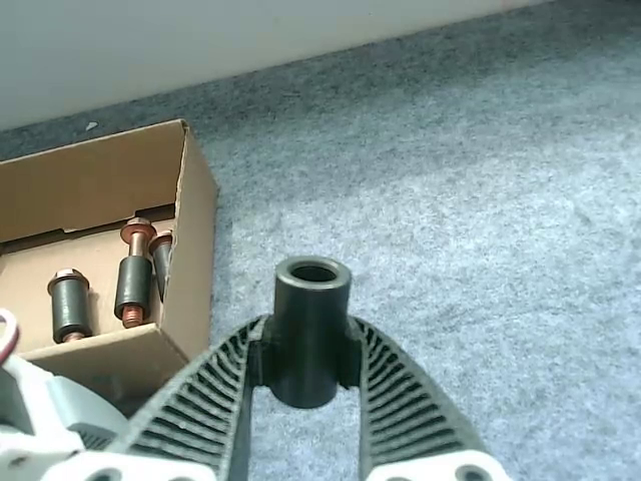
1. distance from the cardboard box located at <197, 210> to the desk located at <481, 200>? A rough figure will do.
Roughly 163 millimeters.
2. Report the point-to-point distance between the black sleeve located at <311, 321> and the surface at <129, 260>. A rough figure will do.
Roughly 185 millimeters.
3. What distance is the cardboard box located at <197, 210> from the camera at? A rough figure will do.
Roughly 258 millimeters.
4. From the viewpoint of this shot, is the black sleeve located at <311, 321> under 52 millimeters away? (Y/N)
N.
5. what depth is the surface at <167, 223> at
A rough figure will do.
Roughly 296 millimeters.
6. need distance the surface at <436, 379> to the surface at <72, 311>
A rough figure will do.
Roughly 187 millimeters.
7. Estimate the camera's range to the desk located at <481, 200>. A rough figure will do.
Roughly 263 millimeters.
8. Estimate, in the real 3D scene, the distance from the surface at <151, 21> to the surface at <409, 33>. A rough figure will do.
Roughly 226 millimeters.
